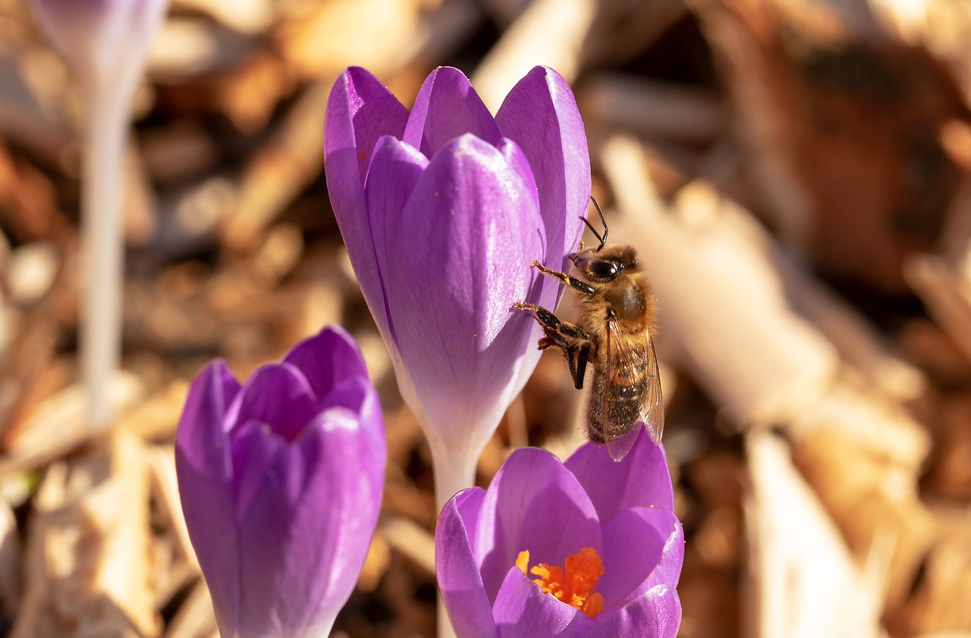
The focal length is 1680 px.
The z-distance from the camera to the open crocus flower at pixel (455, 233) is 96 mm.
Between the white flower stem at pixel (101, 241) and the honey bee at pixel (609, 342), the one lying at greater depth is the white flower stem.
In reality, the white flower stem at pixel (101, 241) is 3 mm wide.
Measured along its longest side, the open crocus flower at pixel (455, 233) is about 25 mm.
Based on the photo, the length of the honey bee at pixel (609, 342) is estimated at 17 mm.
